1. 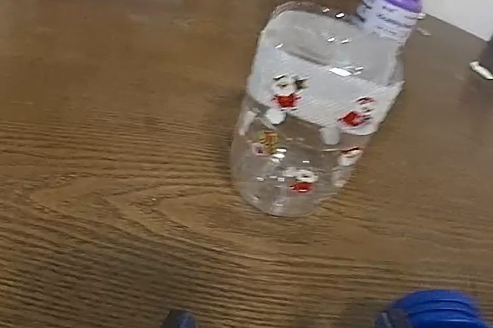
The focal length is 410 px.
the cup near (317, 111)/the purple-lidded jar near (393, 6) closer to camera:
the cup
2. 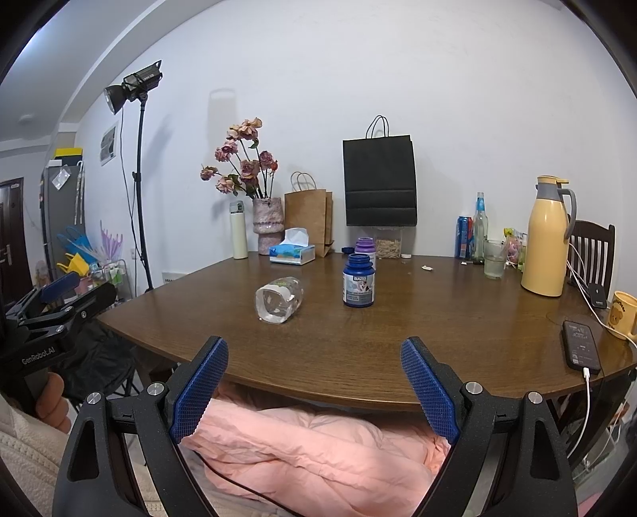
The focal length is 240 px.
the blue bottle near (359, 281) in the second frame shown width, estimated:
0.062 meters
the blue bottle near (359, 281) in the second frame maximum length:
0.105 meters
